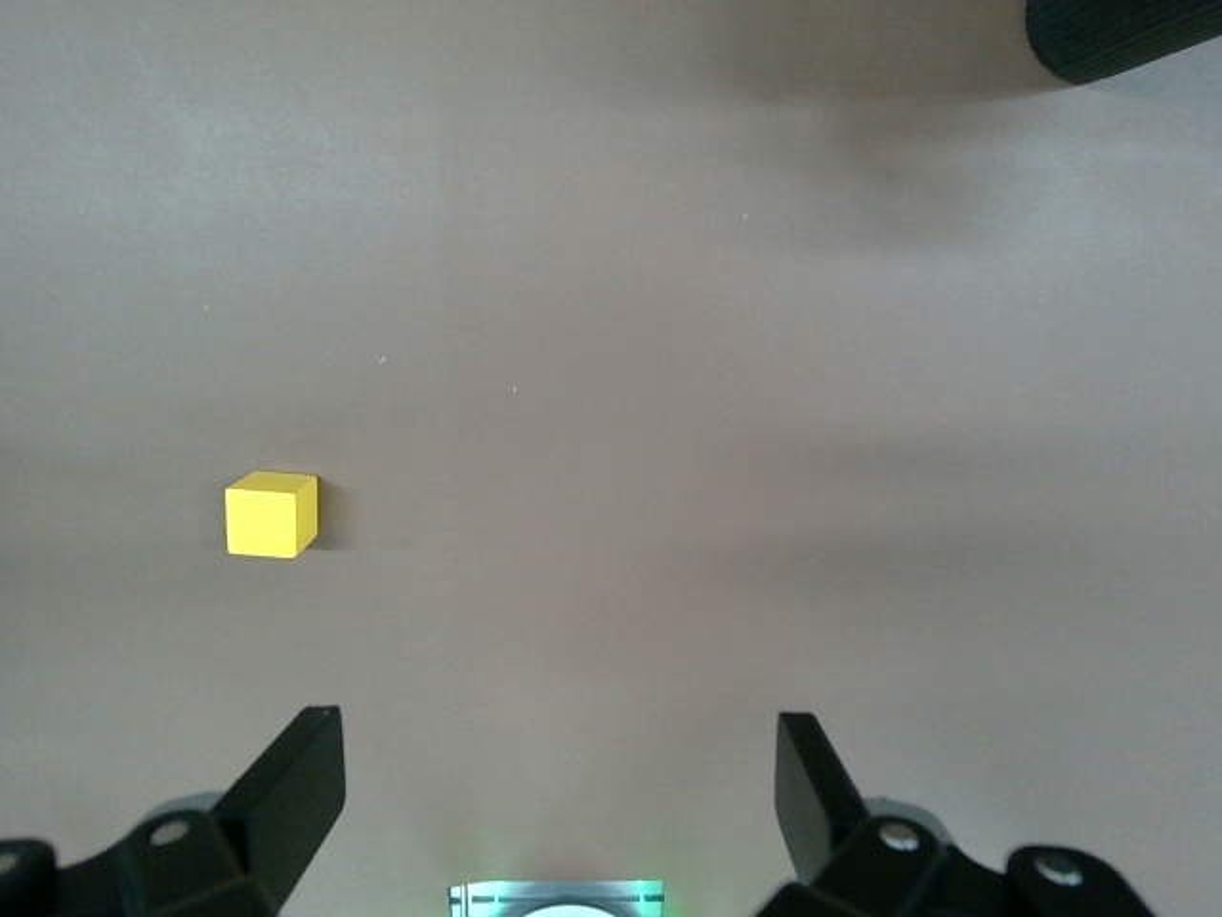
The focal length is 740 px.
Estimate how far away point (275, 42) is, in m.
0.49
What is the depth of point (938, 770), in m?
0.65
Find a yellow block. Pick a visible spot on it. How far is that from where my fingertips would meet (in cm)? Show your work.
Where the fingertips would meet: at (567, 730), depth ≈ 16.4 cm
Yellow block: at (270, 505), depth ≈ 52.2 cm
Ahead = object depth - fingertip depth = 52.2 - 16.4 = 35.8 cm
Right of the fingertips ≈ -23.4 cm
Down from the fingertips ≈ -2.9 cm
Straight-line distance = √(ahead² + right² + down²) = √(35.8² + (-23.4)² + (-2.9)²) = 42.9 cm
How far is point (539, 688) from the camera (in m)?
0.62
